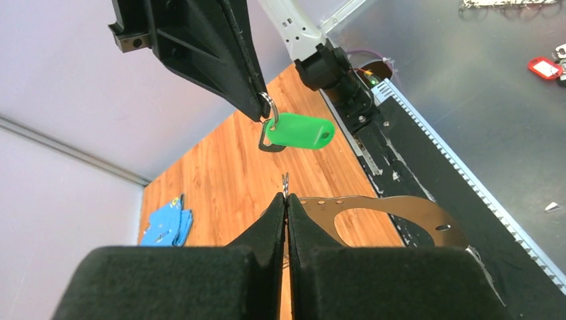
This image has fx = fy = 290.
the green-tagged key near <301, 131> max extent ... 0.040 metres.
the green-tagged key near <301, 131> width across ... 0.019 metres.
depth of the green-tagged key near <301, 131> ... 0.169 metres.
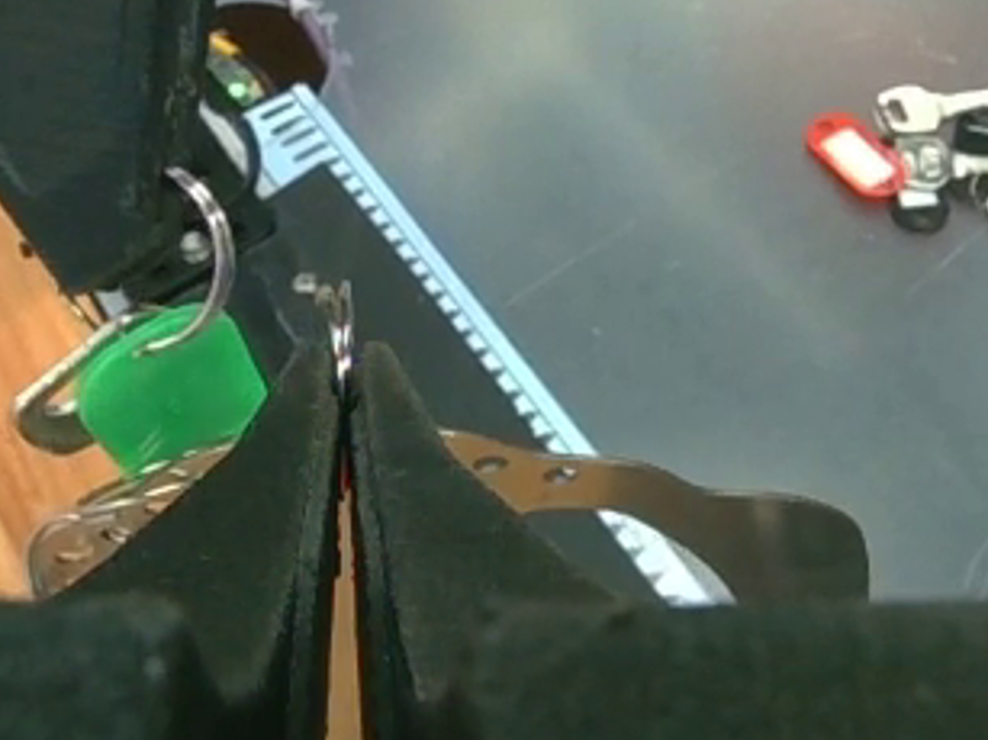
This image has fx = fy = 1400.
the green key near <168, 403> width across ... 0.021 metres.
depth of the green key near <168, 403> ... 0.165 metres.
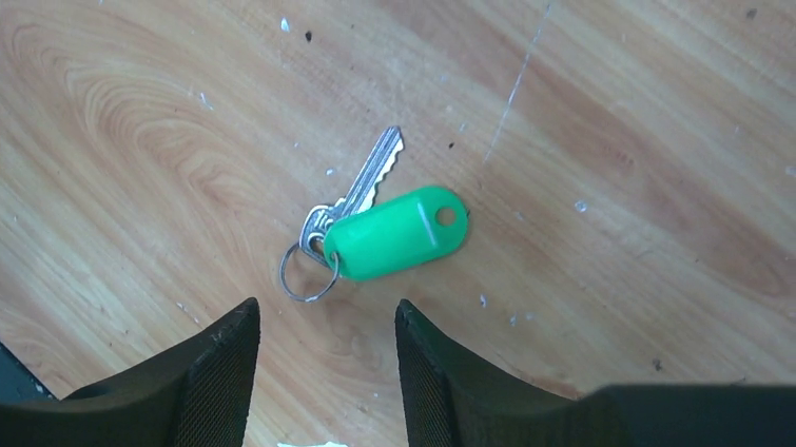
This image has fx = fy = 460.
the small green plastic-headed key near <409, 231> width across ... 0.021 metres.
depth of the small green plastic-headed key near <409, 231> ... 0.140 metres.
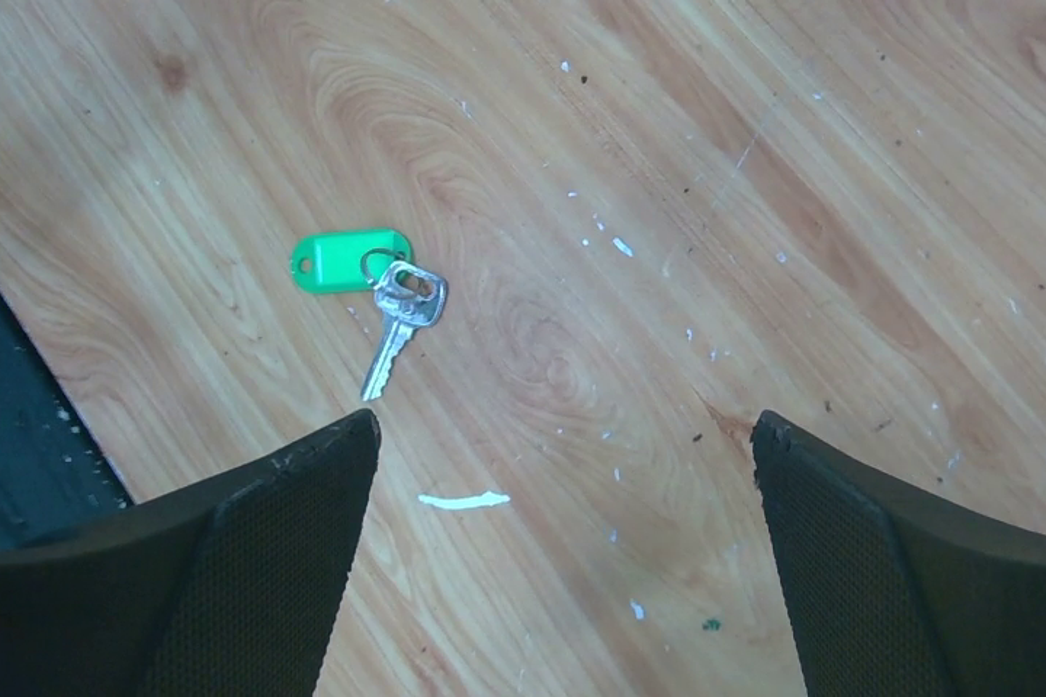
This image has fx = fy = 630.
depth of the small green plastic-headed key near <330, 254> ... 0.230 metres.
